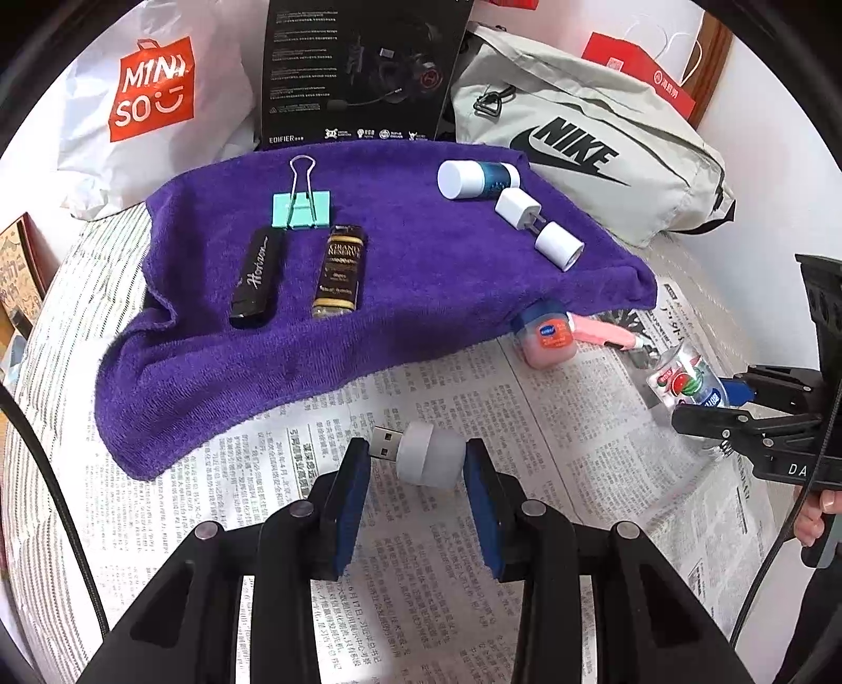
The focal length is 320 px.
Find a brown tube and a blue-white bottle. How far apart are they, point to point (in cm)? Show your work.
Brown tube: at (339, 271), depth ≈ 17.3 cm
Blue-white bottle: at (473, 178), depth ≈ 24.1 cm
Offset across the image ≈ 14.1 cm
Depth offset = 24.1 - 17.3 = 6.8 cm
Straight-line distance = sqrt(offset across the image^2 + depth offset^2) = sqrt(14.1^2 + 6.8^2) = 15.7 cm
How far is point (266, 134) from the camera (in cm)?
26.2
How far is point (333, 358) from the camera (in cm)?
13.4
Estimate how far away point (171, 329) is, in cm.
11.9
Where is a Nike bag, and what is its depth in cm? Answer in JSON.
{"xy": [589, 141], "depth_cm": 25.8}
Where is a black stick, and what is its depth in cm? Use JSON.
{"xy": [257, 274], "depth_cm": 16.0}
